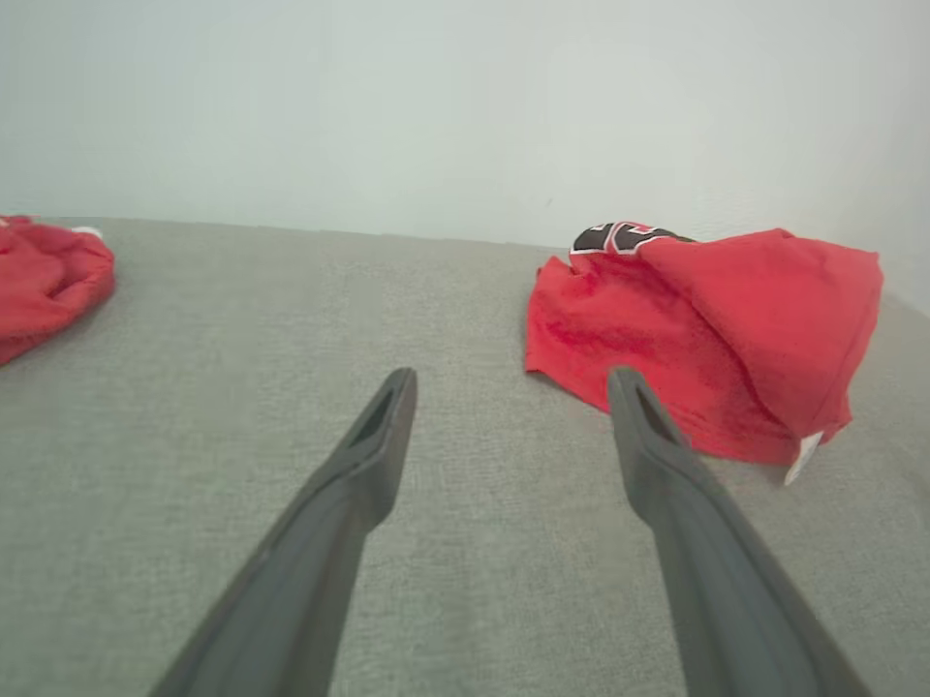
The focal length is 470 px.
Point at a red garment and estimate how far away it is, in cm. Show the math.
Pixel: (735, 316)
Endpoints: (534, 288), (856, 369)
Apparent size = √((856 - 534)² + (369 - 288)²) = 332 px
True size ≈ 18.6 cm
Distance from the camera = focal length × true size / apparent size = 470 × 18.6 / 332 = 26.3 cm
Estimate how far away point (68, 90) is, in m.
0.437
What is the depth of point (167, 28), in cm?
43.1
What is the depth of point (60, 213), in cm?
49.9
